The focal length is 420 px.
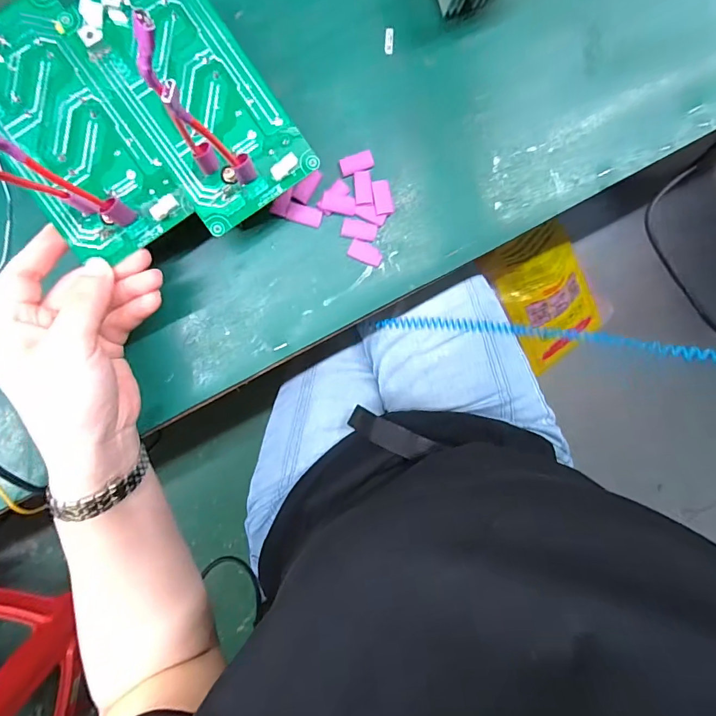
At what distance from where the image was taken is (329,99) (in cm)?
30.0

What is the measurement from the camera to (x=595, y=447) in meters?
1.204

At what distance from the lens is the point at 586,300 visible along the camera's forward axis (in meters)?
0.899

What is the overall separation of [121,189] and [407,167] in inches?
7.68

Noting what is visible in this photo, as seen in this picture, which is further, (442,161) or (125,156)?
(442,161)

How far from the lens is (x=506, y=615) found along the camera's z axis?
189 millimetres

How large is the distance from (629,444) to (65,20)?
1.373 m

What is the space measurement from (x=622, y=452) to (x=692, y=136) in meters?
1.066

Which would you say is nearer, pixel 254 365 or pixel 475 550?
pixel 475 550

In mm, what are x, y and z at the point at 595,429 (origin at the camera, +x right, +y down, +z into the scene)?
(639, 188, 1189)

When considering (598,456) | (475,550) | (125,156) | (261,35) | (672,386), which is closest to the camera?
(475,550)

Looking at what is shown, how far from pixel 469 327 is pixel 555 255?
0.421m

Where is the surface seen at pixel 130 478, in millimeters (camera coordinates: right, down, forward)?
(-139, 73, 258)

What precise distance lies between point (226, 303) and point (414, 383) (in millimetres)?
247

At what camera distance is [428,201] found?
31.2cm

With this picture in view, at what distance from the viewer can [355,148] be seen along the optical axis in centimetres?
30.3

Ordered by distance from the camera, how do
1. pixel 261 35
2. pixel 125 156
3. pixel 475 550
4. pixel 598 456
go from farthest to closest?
pixel 598 456
pixel 261 35
pixel 125 156
pixel 475 550

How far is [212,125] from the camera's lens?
0.242m

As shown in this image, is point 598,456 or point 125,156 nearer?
point 125,156

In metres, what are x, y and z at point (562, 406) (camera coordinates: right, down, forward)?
(0.555, 0.129, 1.193)

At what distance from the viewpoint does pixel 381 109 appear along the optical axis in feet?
0.999

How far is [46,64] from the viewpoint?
0.231m

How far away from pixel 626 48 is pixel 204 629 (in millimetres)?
534
